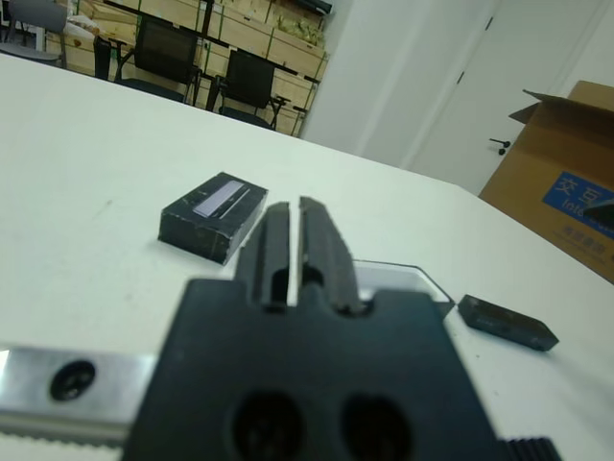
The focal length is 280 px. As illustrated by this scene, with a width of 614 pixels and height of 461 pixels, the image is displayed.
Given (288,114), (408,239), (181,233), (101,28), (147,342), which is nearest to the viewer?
(147,342)

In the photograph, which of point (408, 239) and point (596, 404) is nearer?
point (596, 404)

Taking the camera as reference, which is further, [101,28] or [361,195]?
[101,28]

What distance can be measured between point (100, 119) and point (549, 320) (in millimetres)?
472

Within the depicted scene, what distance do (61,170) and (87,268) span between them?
0.344ft

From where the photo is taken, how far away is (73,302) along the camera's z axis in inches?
4.46

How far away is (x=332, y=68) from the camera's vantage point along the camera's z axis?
64.43 inches

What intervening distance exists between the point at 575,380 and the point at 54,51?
5.825ft

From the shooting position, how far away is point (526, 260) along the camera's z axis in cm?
36.6

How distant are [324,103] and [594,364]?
1.75 m

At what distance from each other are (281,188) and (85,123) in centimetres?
19.9

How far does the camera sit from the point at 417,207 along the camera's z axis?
0.39 meters

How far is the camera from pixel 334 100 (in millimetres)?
1718

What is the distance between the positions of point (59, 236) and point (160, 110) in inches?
12.12

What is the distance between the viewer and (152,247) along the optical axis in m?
0.15

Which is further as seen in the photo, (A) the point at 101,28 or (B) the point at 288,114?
(B) the point at 288,114

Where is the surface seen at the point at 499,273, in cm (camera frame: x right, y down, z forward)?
(22.1, 4.4, 29.8)

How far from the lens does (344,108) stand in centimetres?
174.7

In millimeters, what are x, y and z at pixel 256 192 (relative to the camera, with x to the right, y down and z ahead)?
(-25, -29, 211)

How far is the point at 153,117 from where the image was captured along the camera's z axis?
35.2cm

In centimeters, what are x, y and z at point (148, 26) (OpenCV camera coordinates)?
(-59.3, -85.7, 116.8)

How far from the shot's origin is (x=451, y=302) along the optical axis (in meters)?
0.18

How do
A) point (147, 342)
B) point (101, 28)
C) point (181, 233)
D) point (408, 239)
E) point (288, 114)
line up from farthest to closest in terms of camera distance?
point (288, 114)
point (101, 28)
point (408, 239)
point (181, 233)
point (147, 342)
